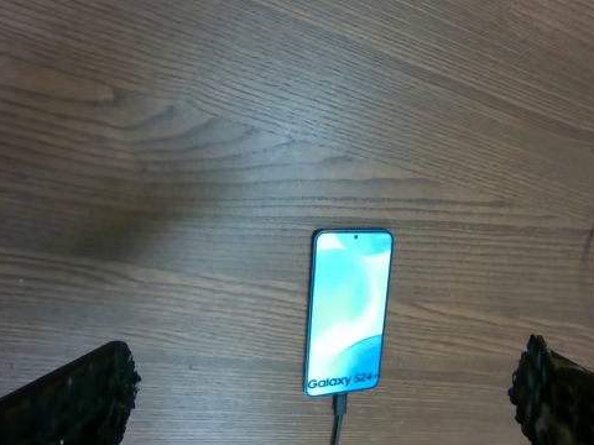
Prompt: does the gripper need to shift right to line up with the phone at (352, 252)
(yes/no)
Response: yes

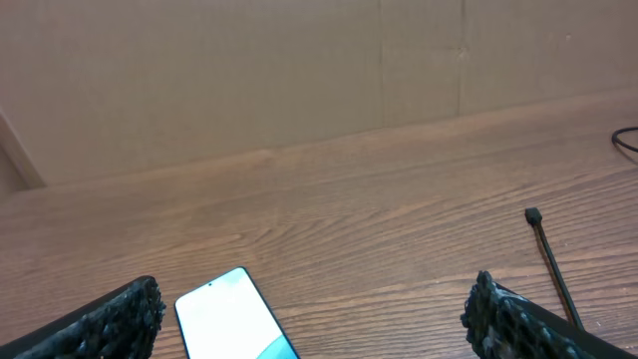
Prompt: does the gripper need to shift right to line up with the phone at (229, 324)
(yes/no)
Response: no

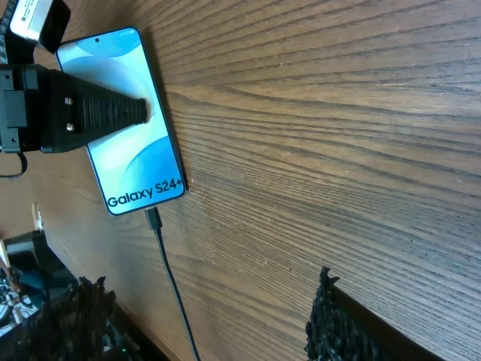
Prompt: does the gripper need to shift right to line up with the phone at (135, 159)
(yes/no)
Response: no

